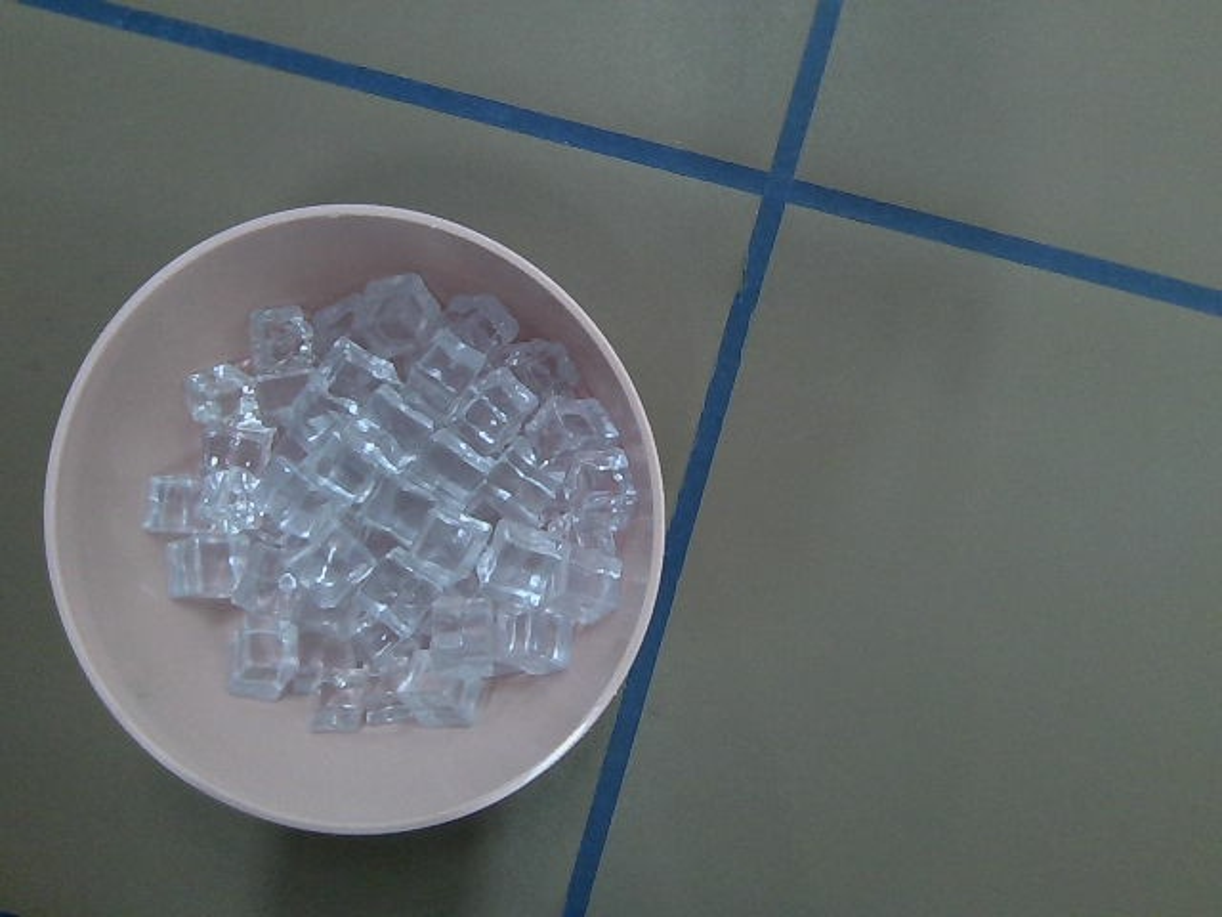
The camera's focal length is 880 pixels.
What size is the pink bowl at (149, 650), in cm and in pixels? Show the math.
True size ≈ 20.1 cm
Opposite edges: (354, 205), (354, 831)
Apparent size = 831 − 205 = 626 px
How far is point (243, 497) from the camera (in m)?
0.328
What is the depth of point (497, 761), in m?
0.302
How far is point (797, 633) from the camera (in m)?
0.372
